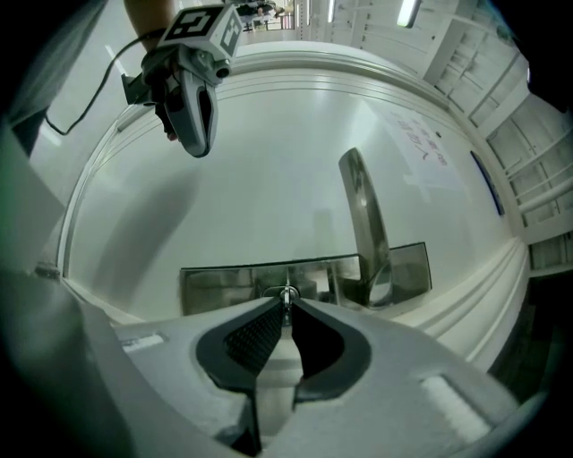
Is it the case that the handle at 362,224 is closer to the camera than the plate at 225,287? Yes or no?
yes
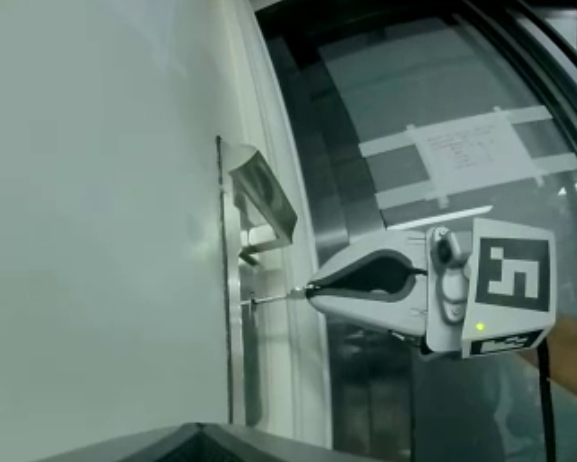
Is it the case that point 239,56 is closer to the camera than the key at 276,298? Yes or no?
no
